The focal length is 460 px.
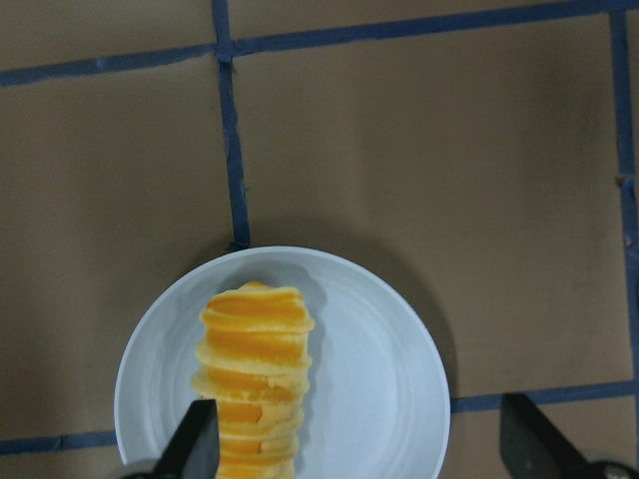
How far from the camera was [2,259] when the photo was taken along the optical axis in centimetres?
30.2

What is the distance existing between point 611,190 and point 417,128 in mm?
126

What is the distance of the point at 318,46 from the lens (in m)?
0.288

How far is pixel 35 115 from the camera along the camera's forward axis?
295mm

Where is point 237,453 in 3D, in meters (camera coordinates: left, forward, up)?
(0.046, 0.255, -0.118)

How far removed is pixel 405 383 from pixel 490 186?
0.135m

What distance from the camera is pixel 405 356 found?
28.9 cm

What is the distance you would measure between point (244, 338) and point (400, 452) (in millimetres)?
128

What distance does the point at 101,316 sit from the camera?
0.302 meters

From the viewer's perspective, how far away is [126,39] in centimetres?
29.0

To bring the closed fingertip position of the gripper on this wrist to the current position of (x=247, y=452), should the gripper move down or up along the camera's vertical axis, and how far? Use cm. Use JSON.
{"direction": "down", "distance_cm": 6.0}

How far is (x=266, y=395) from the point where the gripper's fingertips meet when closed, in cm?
10.6

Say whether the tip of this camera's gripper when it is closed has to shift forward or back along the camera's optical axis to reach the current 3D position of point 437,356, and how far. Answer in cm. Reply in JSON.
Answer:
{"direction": "forward", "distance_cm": 11.0}

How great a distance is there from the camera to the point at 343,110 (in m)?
0.289

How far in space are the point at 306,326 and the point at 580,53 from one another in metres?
0.236

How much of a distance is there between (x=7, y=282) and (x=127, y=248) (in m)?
0.084

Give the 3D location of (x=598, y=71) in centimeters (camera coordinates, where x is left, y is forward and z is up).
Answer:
(-17.0, 28.4, 10.3)

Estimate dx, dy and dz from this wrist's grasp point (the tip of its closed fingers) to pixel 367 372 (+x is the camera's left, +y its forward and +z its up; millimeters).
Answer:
(-18, 136, -27)

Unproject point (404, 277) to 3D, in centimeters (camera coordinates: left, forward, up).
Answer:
(-5.3, 29.5, -2.4)

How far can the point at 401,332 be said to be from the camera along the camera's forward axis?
285 millimetres

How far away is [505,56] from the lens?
0.285 m

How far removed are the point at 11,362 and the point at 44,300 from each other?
48 mm
